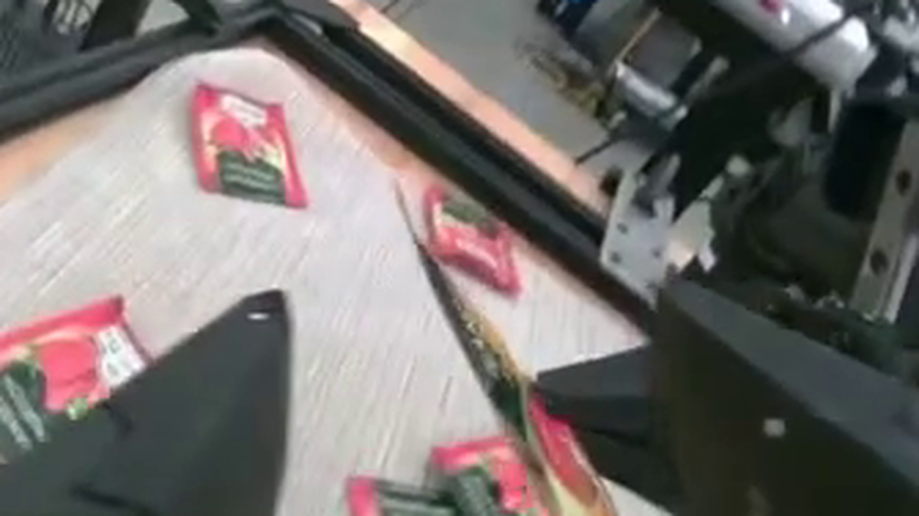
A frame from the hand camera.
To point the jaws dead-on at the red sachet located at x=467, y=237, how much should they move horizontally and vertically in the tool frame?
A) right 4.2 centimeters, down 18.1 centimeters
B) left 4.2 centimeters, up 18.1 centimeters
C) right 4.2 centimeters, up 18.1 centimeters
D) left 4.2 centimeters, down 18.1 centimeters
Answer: A
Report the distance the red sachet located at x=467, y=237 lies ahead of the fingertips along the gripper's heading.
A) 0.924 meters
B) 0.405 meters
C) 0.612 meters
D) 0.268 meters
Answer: B
